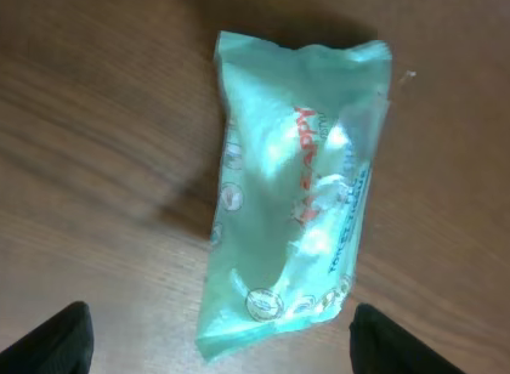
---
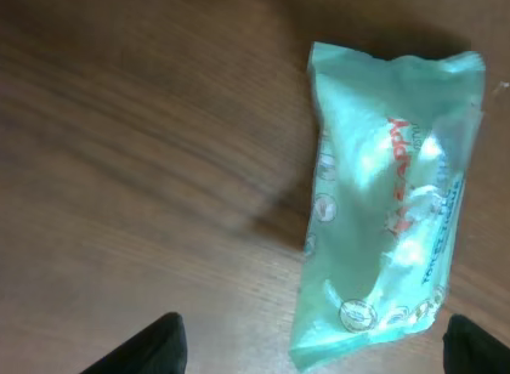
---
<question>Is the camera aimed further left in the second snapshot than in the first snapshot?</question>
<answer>Yes</answer>
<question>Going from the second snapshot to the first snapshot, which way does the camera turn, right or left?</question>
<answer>Right</answer>
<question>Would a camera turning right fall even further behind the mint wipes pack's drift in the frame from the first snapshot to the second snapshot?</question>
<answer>No</answer>
